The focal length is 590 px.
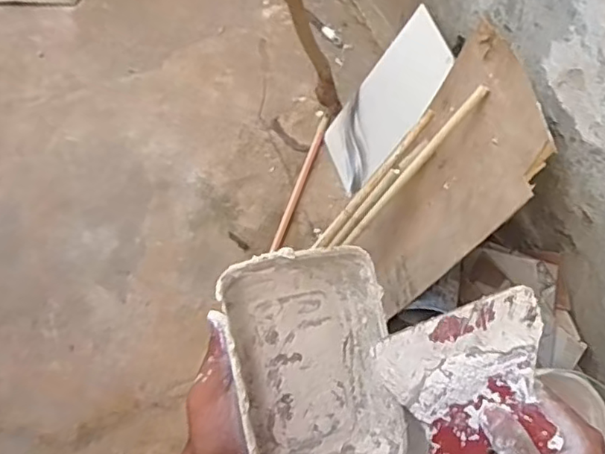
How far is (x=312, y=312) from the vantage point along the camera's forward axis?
1.473 feet

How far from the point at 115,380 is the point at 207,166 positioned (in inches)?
28.39

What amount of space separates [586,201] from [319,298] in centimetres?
90.0

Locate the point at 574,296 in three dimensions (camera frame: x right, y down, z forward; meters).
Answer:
(0.648, 0.166, 1.310)

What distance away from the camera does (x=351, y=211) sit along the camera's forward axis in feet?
4.886

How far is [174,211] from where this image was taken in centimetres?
189.1

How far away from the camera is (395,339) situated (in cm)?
40.5

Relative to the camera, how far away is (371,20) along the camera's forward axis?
2080mm

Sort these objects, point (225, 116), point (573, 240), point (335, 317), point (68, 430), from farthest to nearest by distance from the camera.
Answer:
point (225, 116) > point (68, 430) > point (573, 240) > point (335, 317)

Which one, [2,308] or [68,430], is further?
[2,308]

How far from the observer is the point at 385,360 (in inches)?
15.97

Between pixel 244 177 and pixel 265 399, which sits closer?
pixel 265 399

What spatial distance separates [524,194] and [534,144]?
10.3cm

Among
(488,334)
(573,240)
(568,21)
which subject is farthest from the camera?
(573,240)

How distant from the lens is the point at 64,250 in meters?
1.904

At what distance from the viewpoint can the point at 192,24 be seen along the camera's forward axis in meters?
2.328

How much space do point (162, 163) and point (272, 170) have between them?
0.350m

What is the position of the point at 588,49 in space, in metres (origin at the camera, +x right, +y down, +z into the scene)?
(0.496, -0.304, 0.980)

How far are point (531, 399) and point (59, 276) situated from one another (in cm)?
172.0

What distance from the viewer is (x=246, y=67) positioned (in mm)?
2170

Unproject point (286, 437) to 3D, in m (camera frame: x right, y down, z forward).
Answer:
(-0.010, 0.157, 0.432)

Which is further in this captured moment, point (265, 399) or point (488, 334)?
point (265, 399)

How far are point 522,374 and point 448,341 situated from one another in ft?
0.177
